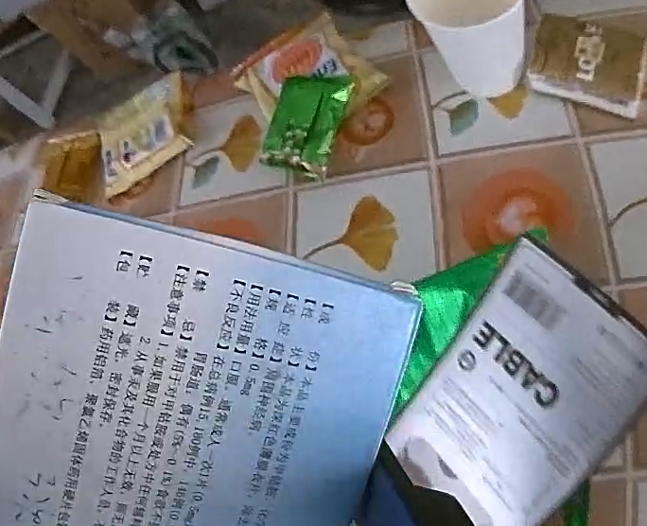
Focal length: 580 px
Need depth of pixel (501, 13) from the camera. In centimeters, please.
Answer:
About 29.0 centimeters.
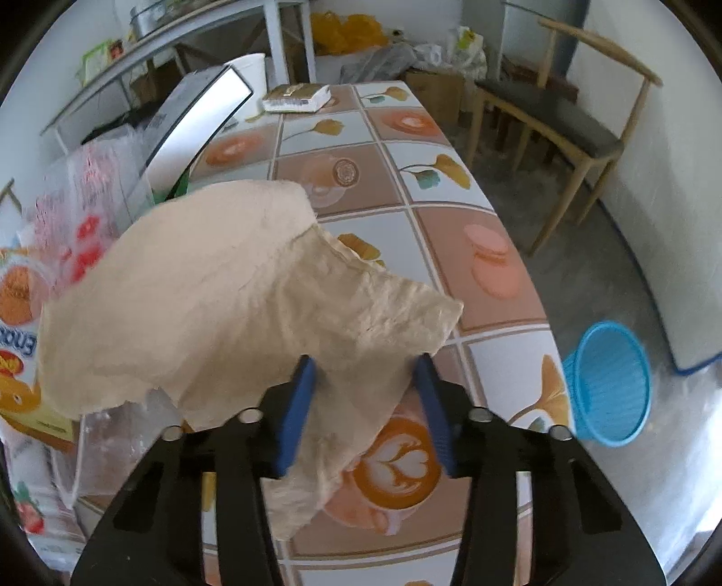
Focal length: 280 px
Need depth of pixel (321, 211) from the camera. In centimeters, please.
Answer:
About 19.2 centimeters.
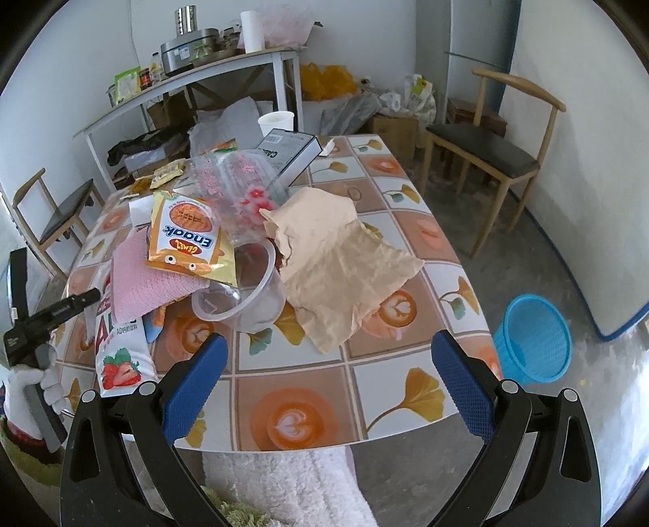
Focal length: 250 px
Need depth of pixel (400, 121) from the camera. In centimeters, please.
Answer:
About 125.7 centimeters.
